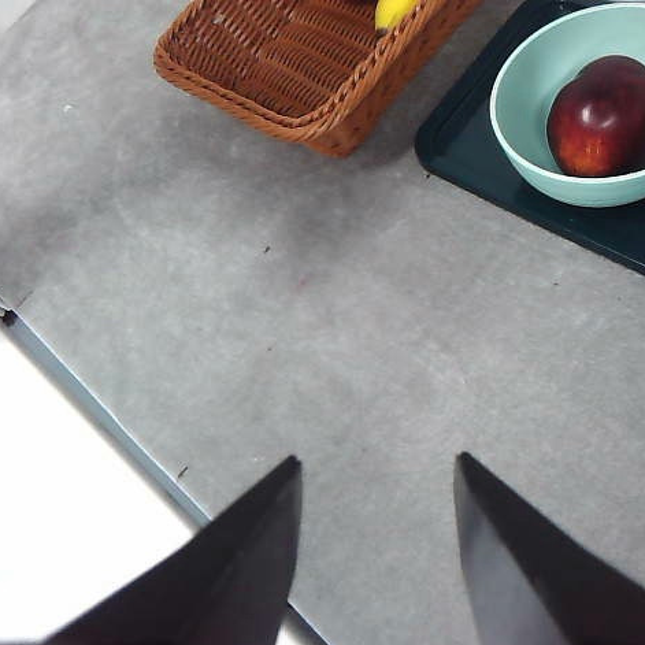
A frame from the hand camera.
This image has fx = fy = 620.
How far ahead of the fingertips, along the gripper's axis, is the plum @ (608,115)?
I'd say 23.3 centimeters.
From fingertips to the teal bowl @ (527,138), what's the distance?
roughly 30.1 centimeters
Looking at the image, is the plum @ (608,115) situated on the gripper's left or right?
Right, I think.
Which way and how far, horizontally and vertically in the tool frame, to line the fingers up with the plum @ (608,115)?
To line the gripper up with the plum @ (608,115) in its own frame, it should move 12.0 centimeters to the right and 5.8 centimeters up.
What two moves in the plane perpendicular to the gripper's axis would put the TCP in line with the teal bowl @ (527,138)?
Go 9.2 centimeters to the right and 4.3 centimeters up.
